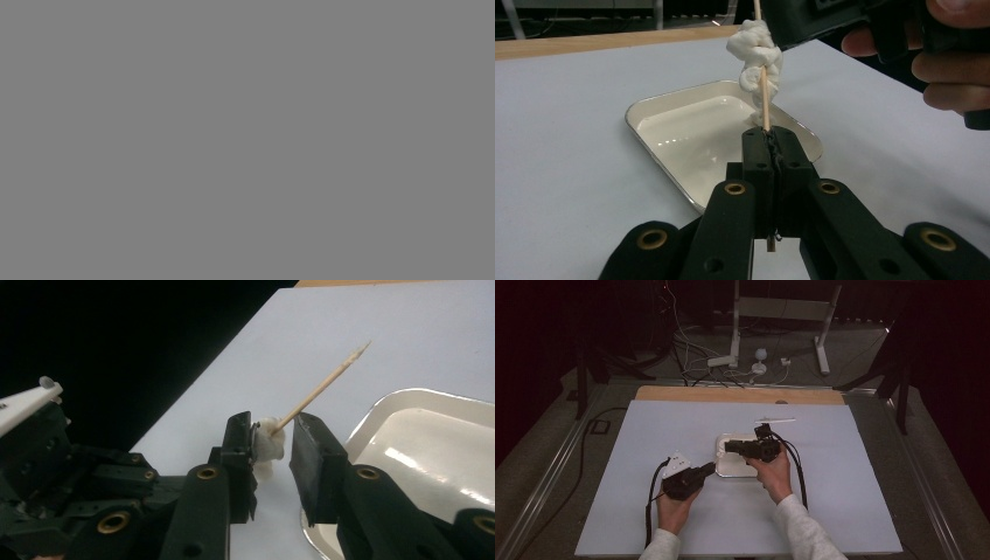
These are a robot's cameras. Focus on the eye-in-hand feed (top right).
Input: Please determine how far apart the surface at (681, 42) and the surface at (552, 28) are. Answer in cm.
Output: 163.3 cm
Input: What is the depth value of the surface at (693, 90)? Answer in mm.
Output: 283 mm
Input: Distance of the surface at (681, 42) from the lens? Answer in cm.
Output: 40.9 cm
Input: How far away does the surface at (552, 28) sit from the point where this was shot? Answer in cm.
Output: 153.5 cm
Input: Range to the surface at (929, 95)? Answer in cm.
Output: 15.9 cm
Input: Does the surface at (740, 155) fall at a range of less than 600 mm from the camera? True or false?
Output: true
